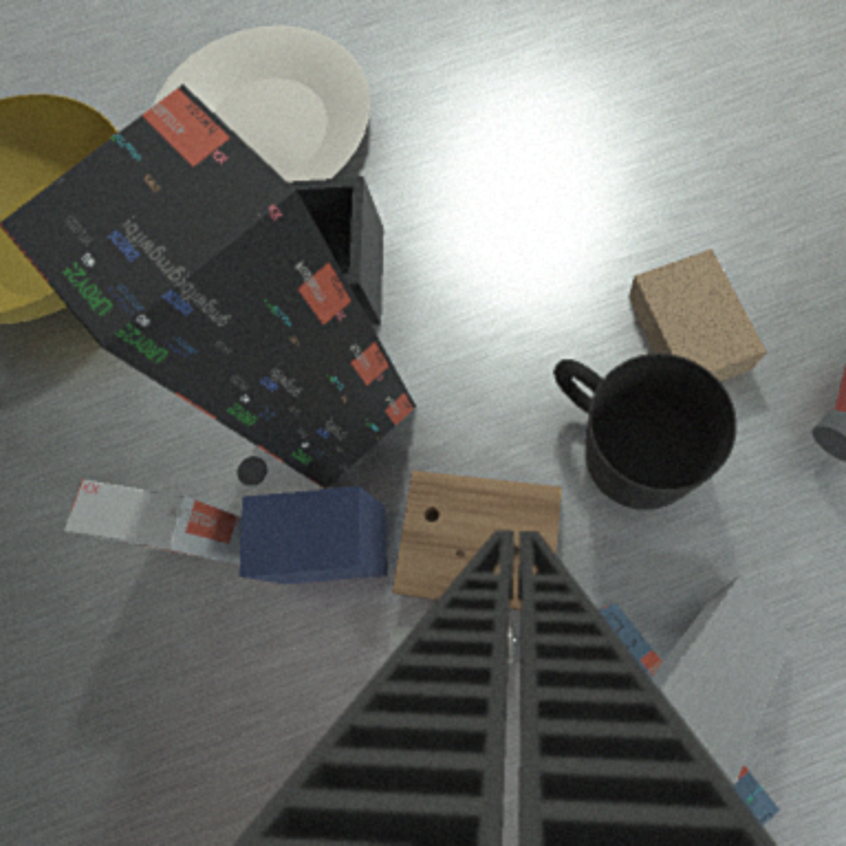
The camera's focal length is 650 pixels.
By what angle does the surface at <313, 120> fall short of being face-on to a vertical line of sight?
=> 0°
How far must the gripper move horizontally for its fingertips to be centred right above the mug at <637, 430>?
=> 112 millimetres
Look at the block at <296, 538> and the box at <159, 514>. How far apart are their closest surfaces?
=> 19 millimetres
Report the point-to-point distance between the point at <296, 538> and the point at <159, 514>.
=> 68 millimetres
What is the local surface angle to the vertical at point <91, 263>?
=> 90°
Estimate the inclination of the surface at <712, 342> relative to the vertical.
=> 90°
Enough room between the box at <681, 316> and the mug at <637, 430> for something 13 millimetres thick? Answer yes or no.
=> No
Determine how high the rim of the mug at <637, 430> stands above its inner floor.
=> 64 millimetres
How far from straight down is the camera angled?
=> 20°
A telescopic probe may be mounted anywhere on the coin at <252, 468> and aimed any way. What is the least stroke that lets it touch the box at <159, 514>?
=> 22 millimetres
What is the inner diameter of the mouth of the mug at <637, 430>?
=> 74 millimetres
